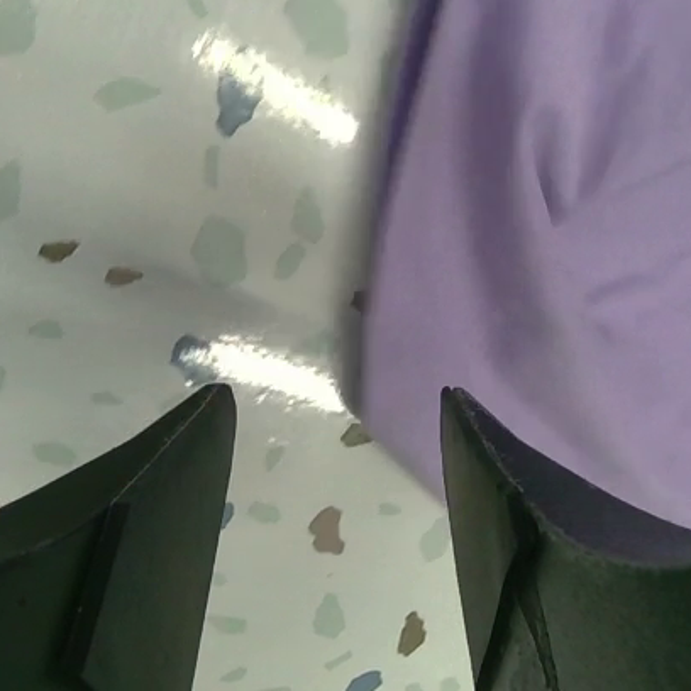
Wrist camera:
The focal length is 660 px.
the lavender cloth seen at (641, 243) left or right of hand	right
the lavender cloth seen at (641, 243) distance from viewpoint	22cm
